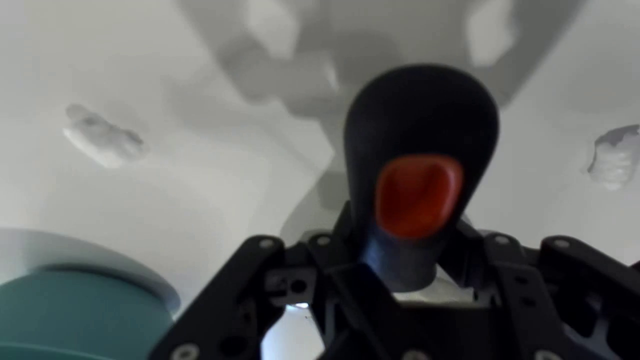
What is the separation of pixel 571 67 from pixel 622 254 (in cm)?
16.6

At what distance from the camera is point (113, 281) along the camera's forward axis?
0.952ft

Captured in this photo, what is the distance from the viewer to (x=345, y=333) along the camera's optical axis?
87mm

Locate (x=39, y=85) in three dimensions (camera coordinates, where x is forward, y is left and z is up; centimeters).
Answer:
(16.4, 12.7, 4.3)

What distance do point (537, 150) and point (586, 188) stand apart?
4.5cm

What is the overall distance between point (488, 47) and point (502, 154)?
62 millimetres

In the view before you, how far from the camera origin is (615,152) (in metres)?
0.17

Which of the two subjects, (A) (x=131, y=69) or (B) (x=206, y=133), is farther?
(B) (x=206, y=133)

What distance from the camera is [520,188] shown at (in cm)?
20.2

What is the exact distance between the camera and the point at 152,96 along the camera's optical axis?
0.17 meters

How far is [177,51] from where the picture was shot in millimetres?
149

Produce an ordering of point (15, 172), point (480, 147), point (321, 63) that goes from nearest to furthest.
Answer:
1. point (480, 147)
2. point (321, 63)
3. point (15, 172)

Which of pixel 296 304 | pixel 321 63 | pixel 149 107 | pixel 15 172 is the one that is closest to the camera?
pixel 296 304

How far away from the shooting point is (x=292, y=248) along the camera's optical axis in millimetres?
129

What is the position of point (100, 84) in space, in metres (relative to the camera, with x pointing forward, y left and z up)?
(0.163, 0.098, 0.043)

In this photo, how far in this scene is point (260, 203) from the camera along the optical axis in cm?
22.2

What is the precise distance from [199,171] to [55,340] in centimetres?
14.9

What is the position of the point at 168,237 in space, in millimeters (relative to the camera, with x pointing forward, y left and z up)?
(255, 107, -39)

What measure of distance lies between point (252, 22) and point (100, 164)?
4.30 inches

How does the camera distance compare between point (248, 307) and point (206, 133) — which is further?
point (206, 133)

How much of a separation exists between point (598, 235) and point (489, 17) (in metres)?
0.17

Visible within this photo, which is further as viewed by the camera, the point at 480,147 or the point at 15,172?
the point at 15,172

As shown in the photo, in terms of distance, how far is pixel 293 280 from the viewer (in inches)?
4.58
